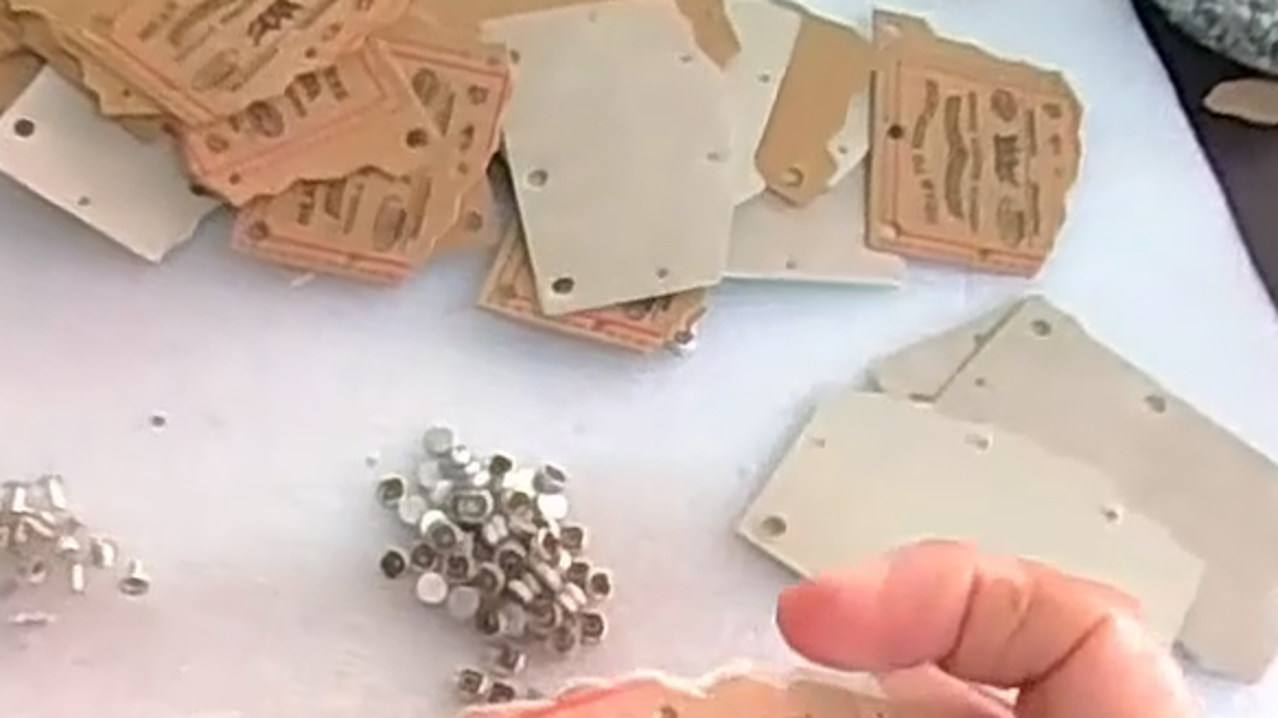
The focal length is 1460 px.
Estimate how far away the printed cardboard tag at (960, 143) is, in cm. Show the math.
Edge pixels: (923, 19), (923, 260)
Physical span ~ 6.1 cm
Apparent span = 260 - 19 = 241 px
Depth = focal length * physical span / apparent span = 1460 * 6.1 / 241 = 37.0 cm
